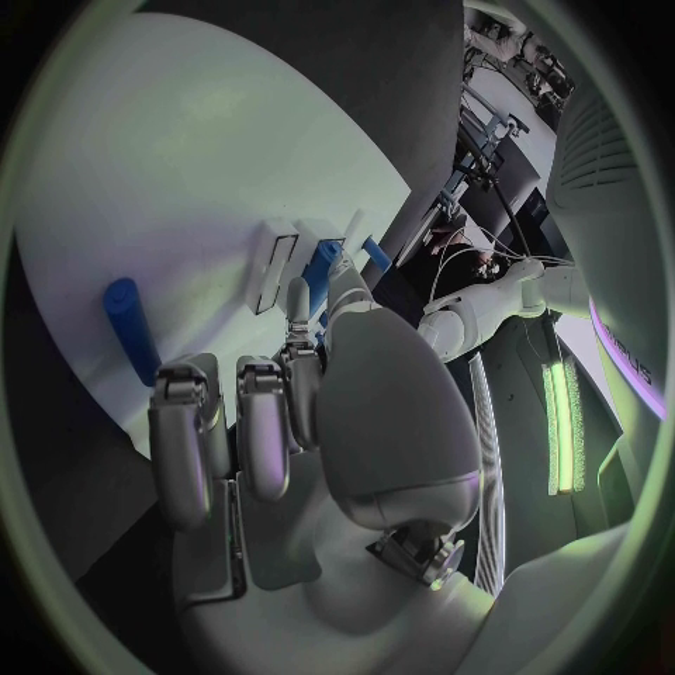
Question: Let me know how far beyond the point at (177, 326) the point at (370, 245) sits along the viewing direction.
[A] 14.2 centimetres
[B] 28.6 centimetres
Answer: [A] 14.2 centimetres

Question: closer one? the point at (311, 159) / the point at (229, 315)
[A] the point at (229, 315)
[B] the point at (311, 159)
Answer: [B] the point at (311, 159)

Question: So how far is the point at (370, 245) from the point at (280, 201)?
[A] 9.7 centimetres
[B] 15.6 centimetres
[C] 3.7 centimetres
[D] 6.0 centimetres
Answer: [B] 15.6 centimetres

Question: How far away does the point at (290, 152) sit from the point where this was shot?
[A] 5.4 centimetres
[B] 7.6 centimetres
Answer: [B] 7.6 centimetres

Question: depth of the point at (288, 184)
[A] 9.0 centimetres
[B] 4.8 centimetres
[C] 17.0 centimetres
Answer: [A] 9.0 centimetres

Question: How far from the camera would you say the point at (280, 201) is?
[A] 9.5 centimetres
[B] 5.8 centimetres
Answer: [A] 9.5 centimetres

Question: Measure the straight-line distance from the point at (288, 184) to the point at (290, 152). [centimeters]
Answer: 1.6 centimetres

